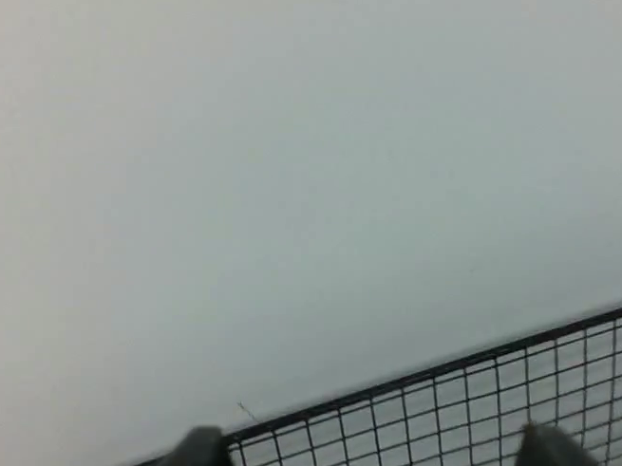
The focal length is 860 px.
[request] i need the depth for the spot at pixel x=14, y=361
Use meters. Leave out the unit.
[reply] 0.303
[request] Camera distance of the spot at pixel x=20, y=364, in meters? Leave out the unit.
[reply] 0.304
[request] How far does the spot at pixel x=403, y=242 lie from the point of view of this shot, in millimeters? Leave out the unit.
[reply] 322
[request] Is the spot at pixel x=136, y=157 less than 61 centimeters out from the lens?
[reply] Yes
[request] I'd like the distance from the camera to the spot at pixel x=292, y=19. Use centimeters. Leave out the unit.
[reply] 26.7
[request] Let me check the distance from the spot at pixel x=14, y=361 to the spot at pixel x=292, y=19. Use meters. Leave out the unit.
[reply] 0.151
